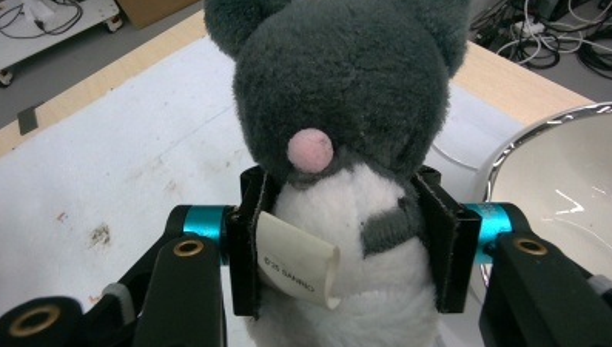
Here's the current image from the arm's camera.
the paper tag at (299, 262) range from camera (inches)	2.7
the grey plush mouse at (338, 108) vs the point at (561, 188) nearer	grey plush mouse at (338, 108)
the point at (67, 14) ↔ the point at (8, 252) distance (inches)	70.1
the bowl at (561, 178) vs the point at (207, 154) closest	bowl at (561, 178)
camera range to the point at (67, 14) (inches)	62.8
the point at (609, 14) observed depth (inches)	45.0
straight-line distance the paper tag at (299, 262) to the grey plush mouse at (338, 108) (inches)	1.3
